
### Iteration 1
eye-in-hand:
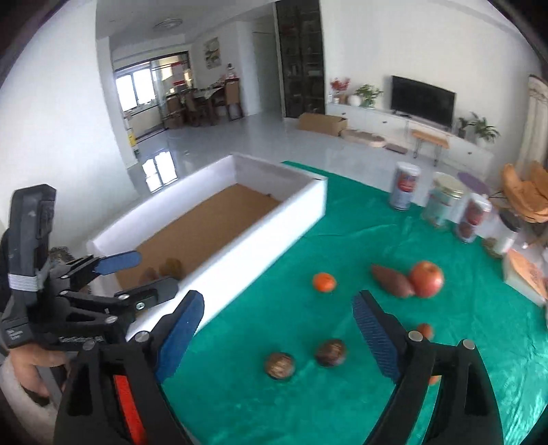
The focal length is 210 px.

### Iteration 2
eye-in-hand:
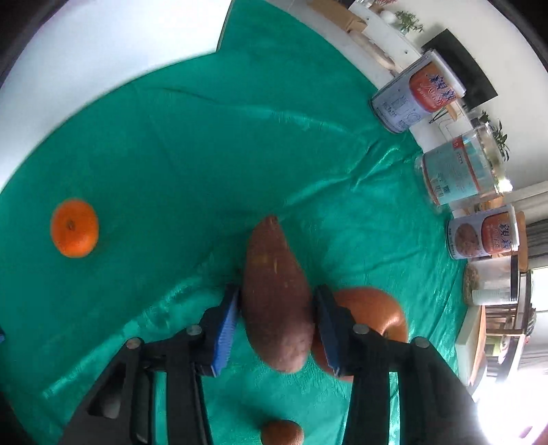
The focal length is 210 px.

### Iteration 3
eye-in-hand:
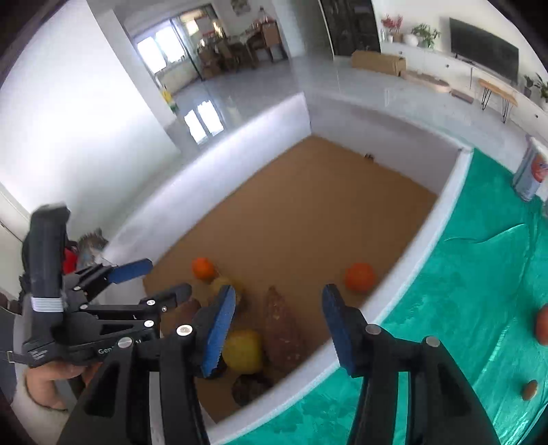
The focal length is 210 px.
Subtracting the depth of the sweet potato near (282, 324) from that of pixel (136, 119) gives 102.7cm.
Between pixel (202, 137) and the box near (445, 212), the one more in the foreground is the box near (445, 212).
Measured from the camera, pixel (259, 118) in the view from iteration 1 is 353.2cm away.
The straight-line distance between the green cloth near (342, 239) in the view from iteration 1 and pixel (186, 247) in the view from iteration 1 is 32.6cm.
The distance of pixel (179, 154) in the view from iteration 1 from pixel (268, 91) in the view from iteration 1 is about 226.5cm.
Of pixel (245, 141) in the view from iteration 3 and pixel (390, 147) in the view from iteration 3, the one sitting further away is pixel (245, 141) in the view from iteration 3.
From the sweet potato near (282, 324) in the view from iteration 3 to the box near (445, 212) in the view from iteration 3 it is 20.0cm.
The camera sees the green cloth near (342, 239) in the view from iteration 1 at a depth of 41.0cm.
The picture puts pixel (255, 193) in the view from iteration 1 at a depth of 55.5cm.
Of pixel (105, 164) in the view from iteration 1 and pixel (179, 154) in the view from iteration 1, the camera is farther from pixel (179, 154) in the view from iteration 1.
